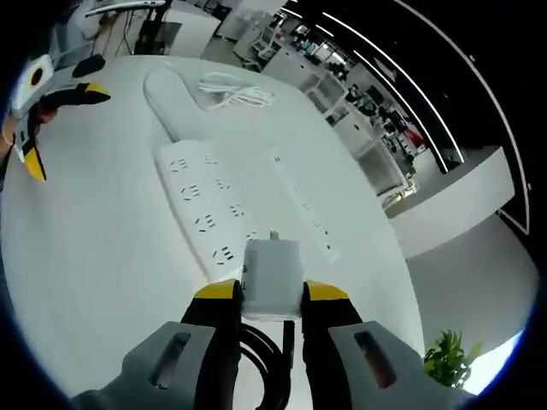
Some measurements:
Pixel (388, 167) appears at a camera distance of 1158 mm.
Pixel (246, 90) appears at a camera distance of 397 mm.
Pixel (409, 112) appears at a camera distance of 3353 mm.
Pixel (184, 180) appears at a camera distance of 226 mm.
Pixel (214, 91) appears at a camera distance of 360 mm.
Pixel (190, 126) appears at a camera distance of 301 mm.
